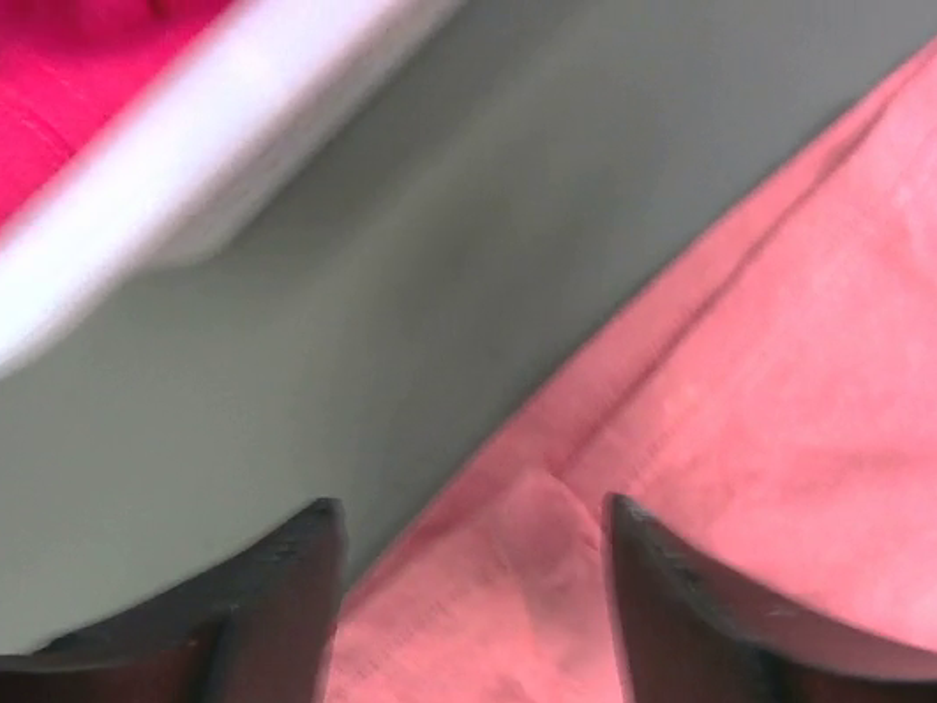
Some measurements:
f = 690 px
[INFO] gap fingertips the white basket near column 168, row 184: 8.8 centimetres
